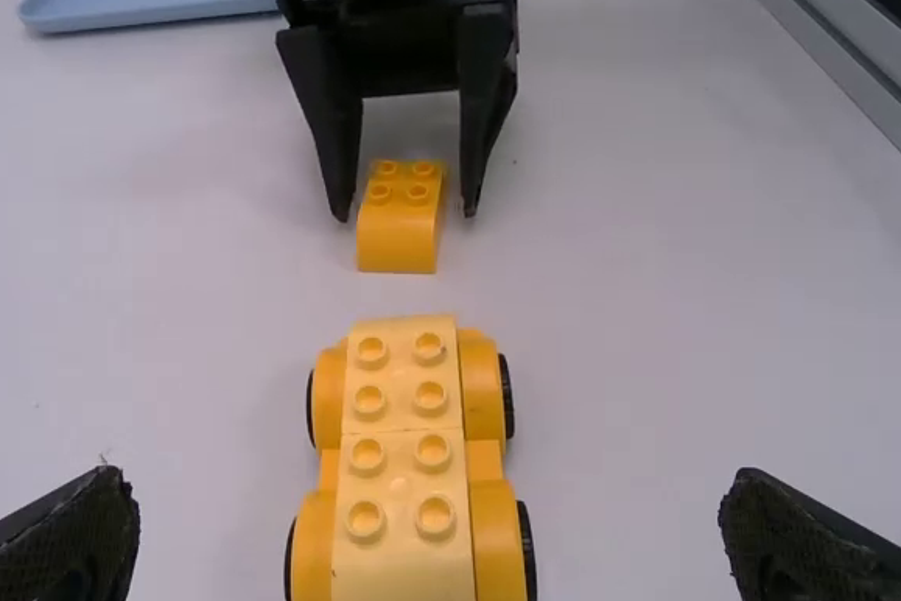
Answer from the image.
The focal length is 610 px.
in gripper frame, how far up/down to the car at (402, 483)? Go 3.5 cm down.
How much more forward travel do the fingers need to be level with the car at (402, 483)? Estimated 4.0 cm.
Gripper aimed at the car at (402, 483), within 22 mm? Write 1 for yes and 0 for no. 0
